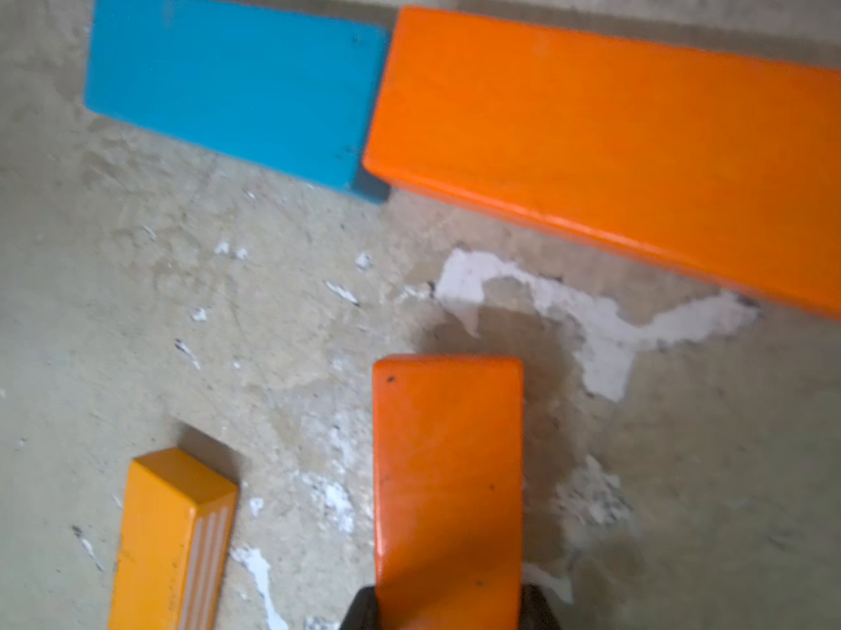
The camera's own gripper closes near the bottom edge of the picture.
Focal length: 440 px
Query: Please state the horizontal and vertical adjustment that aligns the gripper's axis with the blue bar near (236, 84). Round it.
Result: The in-plane displacement from the gripper axis to the blue bar near (236, 84) amounts to 5cm to the left and 10cm up.
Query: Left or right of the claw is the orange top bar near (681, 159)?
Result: I'm going with right.
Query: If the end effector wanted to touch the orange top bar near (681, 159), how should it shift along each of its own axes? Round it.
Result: Go 4cm to the right, 8cm up and 1cm forward.
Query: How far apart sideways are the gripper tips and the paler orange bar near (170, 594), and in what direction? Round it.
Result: About 8cm to the left.
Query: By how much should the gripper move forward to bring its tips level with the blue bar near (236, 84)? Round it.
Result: Approx. 5cm.
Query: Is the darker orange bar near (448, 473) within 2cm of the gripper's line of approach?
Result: Nope
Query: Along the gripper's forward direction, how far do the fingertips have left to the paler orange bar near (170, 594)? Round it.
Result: Roughly 2cm ahead of the tips.
